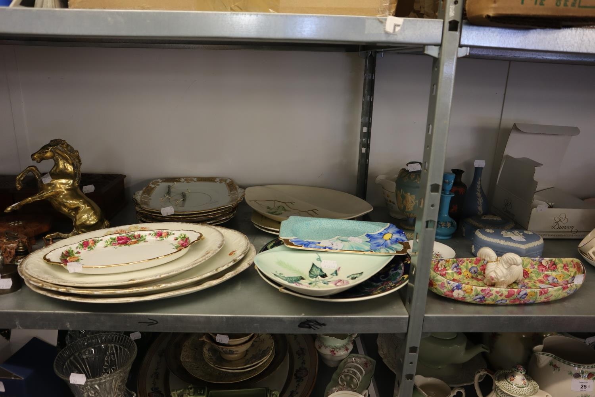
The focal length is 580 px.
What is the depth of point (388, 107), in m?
1.486
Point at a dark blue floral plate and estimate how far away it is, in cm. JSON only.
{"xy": [361, 290], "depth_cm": 103.1}
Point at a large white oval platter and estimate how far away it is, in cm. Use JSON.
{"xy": [159, 295], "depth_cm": 98.5}
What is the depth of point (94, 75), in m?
1.434
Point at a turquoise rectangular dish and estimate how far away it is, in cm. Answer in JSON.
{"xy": [343, 236], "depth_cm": 116.6}
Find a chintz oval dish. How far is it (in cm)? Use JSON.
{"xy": [124, 250], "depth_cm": 113.5}
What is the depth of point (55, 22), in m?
0.886
